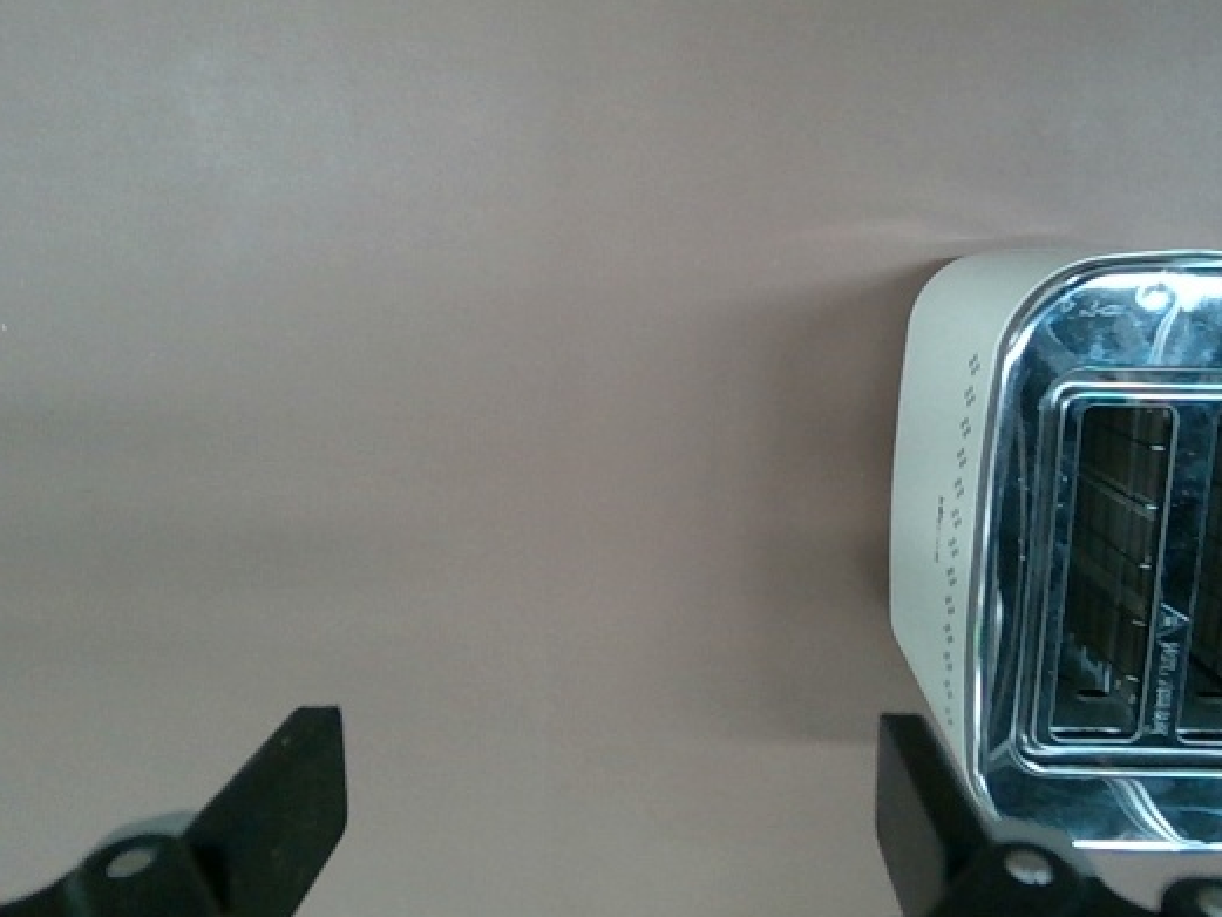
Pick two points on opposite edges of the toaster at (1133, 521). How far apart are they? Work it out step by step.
Real size ≈ 24.1 cm
Endpoints: (1109, 848), (1154, 254)
Size in the image = sqrt((1154 - 1109)^2 + (848 - 254)^2) = 596 px
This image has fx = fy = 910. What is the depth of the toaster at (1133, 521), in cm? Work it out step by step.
Depth = focal length * real size / size in the image = 910 * 24.1 / 596 = 36.8 cm
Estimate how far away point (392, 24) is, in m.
0.492
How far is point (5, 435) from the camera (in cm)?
53.3
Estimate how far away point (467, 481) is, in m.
0.534
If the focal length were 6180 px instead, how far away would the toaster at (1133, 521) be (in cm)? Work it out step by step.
Depth = focal length * real size / size in the image = 6180 * 24.1 / 596 = 249.9 cm
